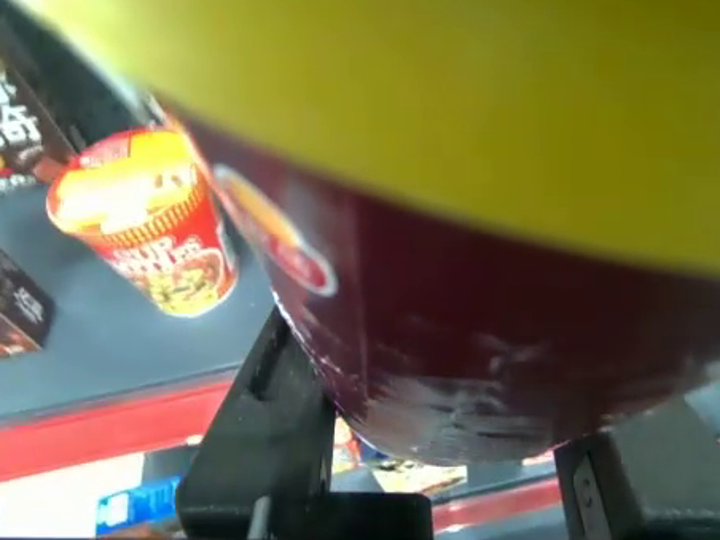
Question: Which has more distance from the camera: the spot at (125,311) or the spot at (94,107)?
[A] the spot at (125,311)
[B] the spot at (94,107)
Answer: B

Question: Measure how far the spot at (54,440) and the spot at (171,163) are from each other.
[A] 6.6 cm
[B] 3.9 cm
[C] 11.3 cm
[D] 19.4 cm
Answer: D

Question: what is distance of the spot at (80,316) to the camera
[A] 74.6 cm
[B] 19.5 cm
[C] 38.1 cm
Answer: C

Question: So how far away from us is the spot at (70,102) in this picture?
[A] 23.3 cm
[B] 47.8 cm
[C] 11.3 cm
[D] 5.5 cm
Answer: B

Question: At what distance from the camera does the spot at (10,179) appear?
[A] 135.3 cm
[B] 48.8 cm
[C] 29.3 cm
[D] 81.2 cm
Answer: B

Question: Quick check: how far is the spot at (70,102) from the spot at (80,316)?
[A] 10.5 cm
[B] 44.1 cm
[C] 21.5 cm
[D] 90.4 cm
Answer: C

